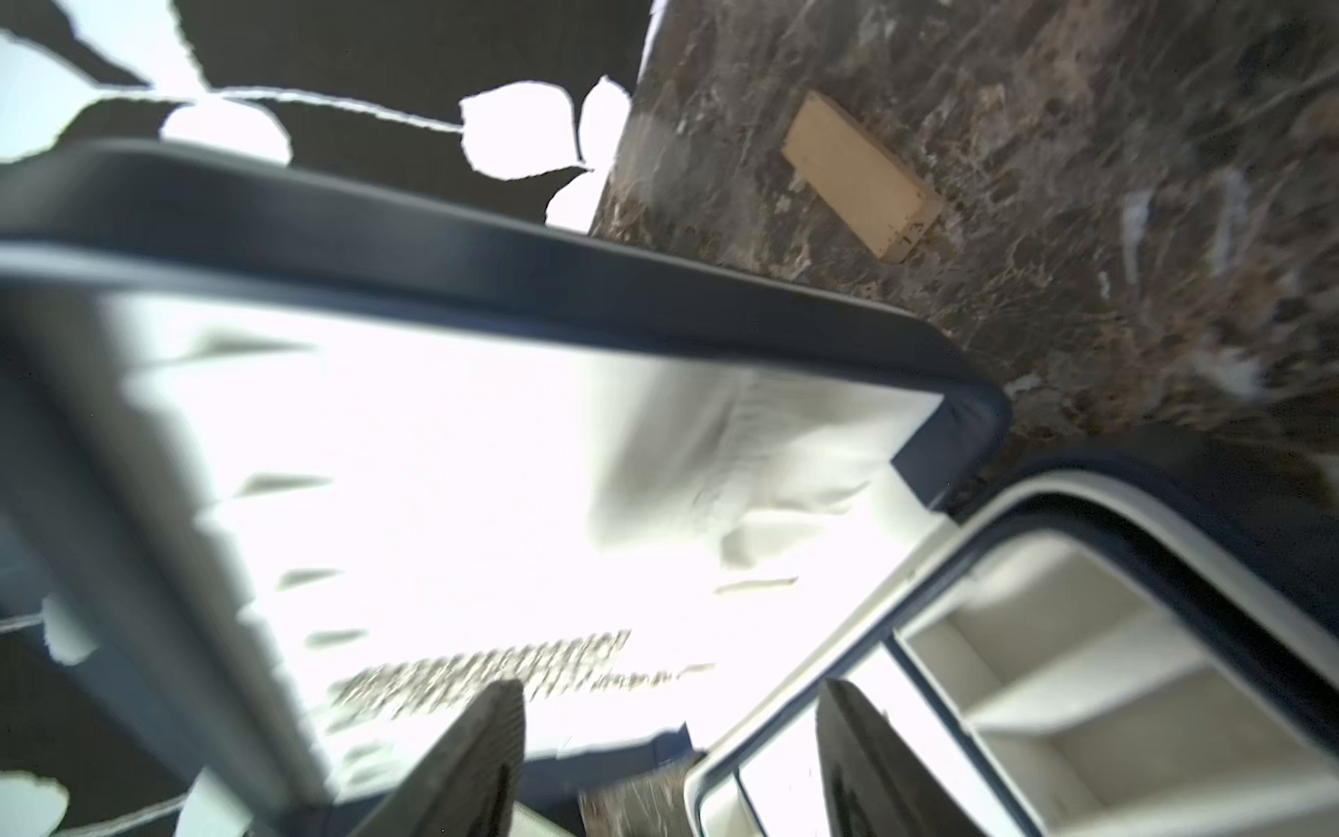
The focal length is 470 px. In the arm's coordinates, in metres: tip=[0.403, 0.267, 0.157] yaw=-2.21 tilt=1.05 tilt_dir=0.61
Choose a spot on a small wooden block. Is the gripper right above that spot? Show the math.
Small wooden block: pixel (867, 184)
Where the gripper would land: (880, 603)
Error right in the image ≈ -0.054 m
Error up in the image ≈ 0.121 m
Image right, in the arm's axes = (cos(yaw), sin(yaw)) = (cos(-2.21), sin(-2.21)) = (-0.597, -0.803)
Image up, in the arm's axes = (-sin(yaw), cos(yaw)) = (0.803, -0.597)
Move = error right × image right + error up × image up = -0.054 × (-0.597, -0.803) + 0.121 × (0.803, -0.597) = (0.129, -0.029) m
Goal = tip + move = (0.403, 0.267) + (0.129, -0.029) = (0.532, 0.238) m
Distance to move = √(0.129² + (-0.029)²) = 0.132 m
Lined up (within 0.02 m)? 0.132 ≥ 0.02, so no
